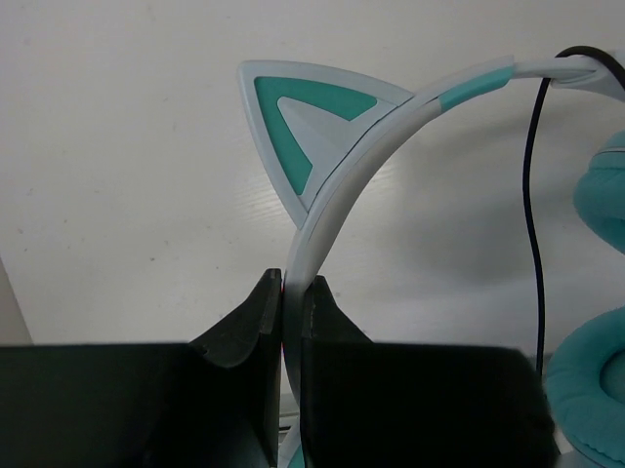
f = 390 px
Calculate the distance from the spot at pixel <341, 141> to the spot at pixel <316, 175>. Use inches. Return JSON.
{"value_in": 0.5}
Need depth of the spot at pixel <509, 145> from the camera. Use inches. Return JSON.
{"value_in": 10.8}
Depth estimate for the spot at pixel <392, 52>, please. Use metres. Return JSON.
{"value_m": 0.288}
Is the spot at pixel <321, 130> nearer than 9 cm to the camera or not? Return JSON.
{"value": false}
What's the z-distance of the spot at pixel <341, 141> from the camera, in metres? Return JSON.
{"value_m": 0.118}
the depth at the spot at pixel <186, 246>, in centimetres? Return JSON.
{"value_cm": 37.1}
